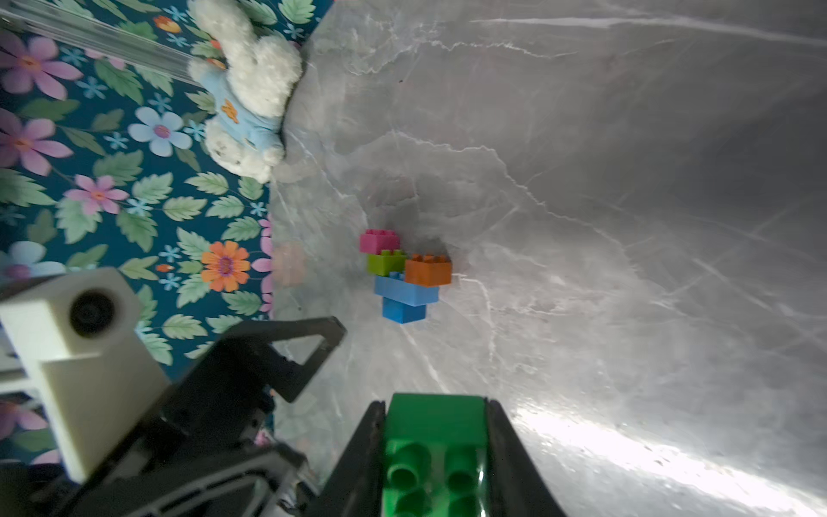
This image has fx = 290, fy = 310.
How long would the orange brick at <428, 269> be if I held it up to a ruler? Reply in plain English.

I'd say 4.3 cm.

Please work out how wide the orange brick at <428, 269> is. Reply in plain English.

The orange brick at <428, 269>: about 2.9 cm.

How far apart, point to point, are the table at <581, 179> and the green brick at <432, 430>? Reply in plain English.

roughly 17.3 cm

